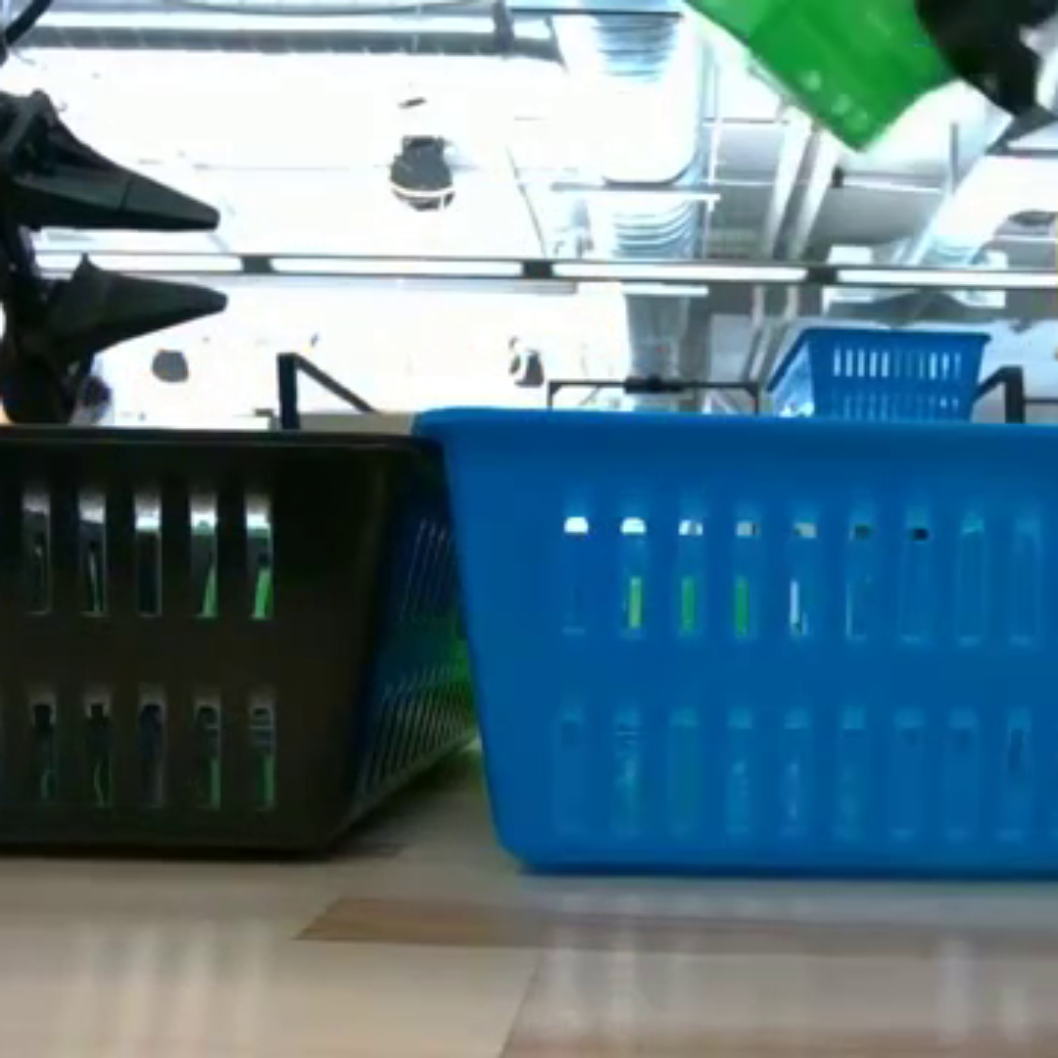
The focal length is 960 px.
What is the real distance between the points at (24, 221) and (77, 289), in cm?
6.2
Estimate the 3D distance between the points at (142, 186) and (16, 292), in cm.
8.2
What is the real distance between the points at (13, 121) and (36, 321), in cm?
8.7
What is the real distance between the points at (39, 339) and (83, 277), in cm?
3.6
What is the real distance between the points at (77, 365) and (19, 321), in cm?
6.7
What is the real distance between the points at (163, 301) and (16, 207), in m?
0.072
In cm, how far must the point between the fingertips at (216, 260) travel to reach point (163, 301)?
3.2
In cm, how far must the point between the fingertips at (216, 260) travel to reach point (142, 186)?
4.0
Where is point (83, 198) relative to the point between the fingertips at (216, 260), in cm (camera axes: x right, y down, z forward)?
-3.0, -1.1, -4.9
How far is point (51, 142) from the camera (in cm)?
39.1
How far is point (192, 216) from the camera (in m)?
0.407
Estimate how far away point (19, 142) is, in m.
0.370
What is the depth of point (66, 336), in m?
0.420
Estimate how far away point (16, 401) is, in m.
0.439
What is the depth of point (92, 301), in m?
0.430
